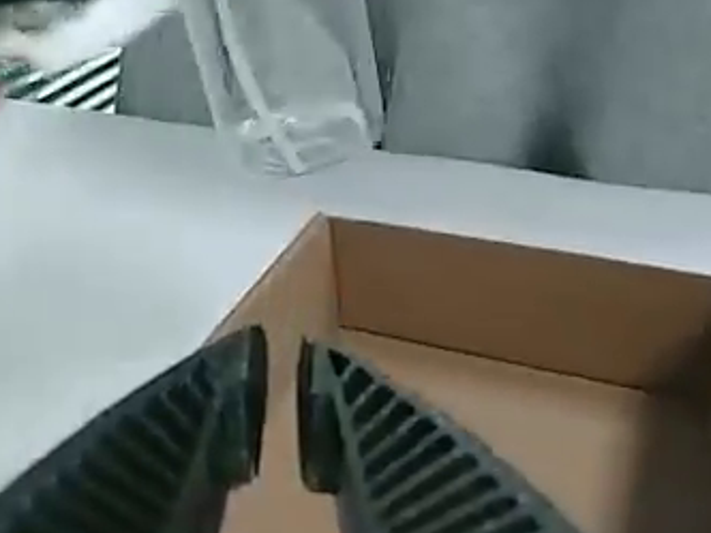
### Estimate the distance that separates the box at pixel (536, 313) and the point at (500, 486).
9.0 inches

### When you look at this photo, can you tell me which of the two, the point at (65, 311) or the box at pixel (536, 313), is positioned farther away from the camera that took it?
The point at (65, 311)

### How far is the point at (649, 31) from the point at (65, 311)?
10.9 inches

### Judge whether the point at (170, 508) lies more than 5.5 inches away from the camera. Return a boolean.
False

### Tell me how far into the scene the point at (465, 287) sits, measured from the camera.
13.0 inches

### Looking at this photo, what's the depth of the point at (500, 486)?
4.0 inches

